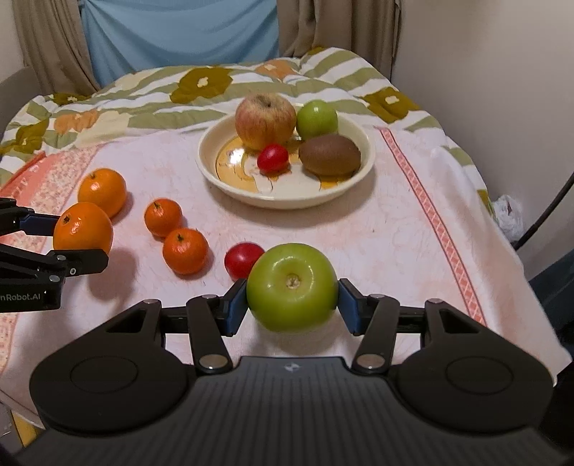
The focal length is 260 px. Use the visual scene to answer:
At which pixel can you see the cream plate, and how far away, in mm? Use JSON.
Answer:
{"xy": [366, 161], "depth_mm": 265}

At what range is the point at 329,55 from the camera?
3.259 feet

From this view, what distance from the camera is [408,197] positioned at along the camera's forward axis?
275 millimetres

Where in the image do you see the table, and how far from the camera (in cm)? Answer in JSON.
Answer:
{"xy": [413, 229], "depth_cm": 24.5}

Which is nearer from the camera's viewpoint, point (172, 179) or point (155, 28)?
point (172, 179)

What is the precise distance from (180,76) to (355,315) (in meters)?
1.151

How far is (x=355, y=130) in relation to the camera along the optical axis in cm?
31.1

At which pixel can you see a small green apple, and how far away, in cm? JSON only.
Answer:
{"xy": [316, 120], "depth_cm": 29.8}

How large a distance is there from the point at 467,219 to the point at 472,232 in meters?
0.017

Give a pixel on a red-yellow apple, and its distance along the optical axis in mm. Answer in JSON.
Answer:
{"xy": [264, 120], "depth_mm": 272}

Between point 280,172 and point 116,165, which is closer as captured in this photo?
point 280,172

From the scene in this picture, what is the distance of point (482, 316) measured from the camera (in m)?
0.179

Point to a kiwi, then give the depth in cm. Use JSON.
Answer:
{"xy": [329, 154], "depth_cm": 26.4}

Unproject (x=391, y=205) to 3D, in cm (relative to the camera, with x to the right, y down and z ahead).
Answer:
(10.5, -1.5, 26.6)

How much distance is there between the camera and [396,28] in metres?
1.043

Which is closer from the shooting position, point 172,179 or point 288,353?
point 288,353

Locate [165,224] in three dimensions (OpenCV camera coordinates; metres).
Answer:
(-0.111, 0.003, 0.222)

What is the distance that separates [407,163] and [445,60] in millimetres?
909

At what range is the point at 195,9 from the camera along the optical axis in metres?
1.043

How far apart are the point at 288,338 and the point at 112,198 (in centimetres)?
22.0

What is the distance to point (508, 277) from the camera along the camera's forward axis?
16.3cm

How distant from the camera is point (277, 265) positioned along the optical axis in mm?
126
